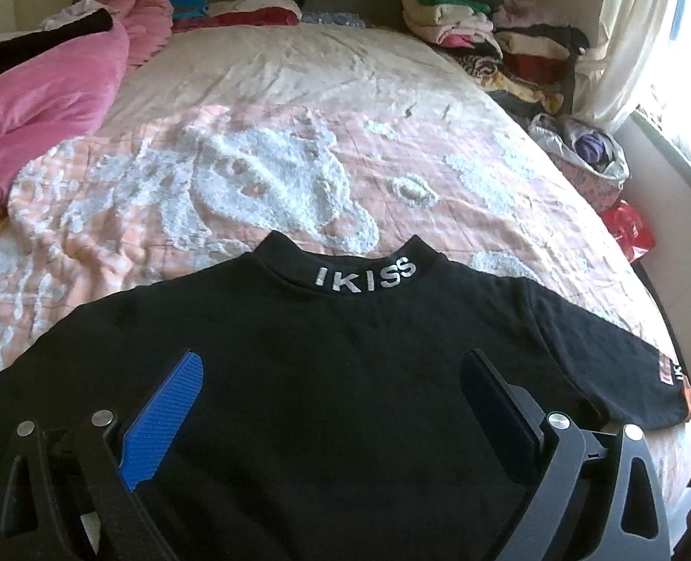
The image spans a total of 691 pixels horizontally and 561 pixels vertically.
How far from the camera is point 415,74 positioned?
74.9cm

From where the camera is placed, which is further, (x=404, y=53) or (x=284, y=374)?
(x=404, y=53)

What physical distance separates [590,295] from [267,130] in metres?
0.499

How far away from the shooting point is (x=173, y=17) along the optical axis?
902 millimetres

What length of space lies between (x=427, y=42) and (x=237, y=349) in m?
1.622

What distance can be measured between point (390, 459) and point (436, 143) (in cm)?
47.2

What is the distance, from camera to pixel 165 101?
1.523 ft

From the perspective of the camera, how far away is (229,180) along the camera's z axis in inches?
12.78

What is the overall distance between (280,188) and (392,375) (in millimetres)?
228

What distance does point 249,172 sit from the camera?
337mm

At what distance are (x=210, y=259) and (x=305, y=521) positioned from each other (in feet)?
0.720

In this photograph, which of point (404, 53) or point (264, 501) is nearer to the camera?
point (264, 501)

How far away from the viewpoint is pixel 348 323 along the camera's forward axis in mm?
235

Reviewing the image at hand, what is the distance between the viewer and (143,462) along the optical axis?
0.197 feet

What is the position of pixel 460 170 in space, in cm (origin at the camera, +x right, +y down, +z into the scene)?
(17.4, -16.3, 42.9)

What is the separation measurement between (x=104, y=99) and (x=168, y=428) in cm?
59.5

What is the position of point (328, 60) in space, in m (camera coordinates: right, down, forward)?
(-0.039, -0.607, 0.719)

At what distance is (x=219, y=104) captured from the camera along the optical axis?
0.464 meters

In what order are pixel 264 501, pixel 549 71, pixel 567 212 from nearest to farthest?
pixel 264 501 → pixel 567 212 → pixel 549 71

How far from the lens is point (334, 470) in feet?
0.549

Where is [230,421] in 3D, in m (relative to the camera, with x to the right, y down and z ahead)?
(-0.071, 0.089, 0.174)

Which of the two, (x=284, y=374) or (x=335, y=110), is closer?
(x=284, y=374)

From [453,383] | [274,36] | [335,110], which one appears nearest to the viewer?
[453,383]
